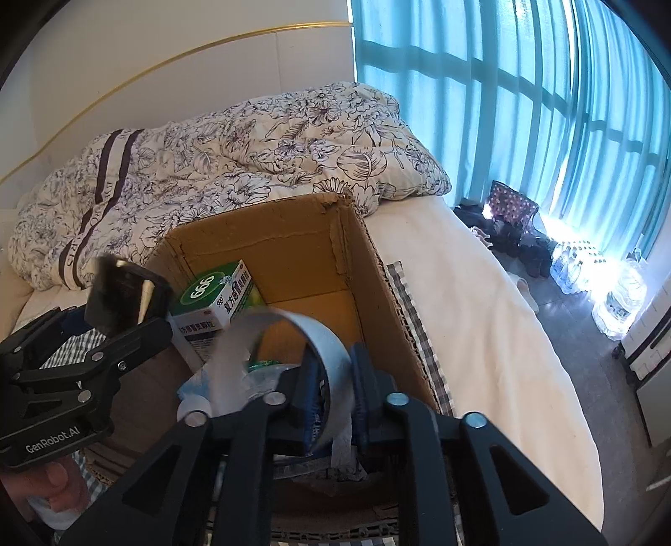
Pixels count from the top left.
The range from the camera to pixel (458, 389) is 24.0 cm.
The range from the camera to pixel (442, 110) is 105.0 cm.
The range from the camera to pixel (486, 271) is 35.8 cm.
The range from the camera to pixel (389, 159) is 43.3 cm.
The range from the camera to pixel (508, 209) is 138.0 cm.
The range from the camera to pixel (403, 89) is 98.7 cm.
